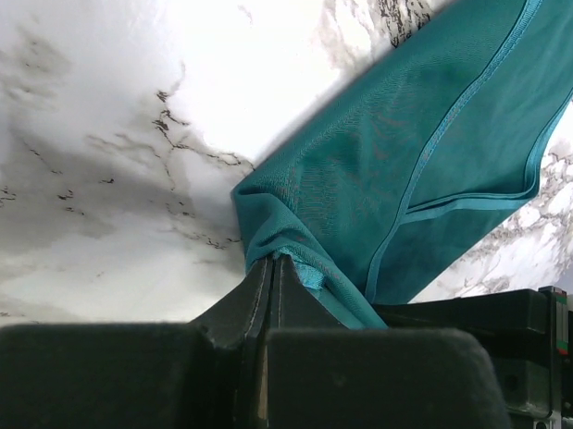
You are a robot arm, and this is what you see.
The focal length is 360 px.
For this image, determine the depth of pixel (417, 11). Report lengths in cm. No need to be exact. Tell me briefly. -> Relative to the camera, pixel (417, 11) sits at a depth of 16 cm.
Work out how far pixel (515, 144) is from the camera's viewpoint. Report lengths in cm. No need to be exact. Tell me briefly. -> The distance from the camera to pixel (515, 144) is 28 cm.
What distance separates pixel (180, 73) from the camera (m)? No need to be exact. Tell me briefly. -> The camera sees pixel (180, 73) at a depth of 0.12 m.
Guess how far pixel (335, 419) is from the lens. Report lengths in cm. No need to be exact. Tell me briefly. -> From where the picture was taken, pixel (335, 419) is about 3 cm away.
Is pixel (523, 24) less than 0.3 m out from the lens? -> Yes.
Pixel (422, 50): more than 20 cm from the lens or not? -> No.
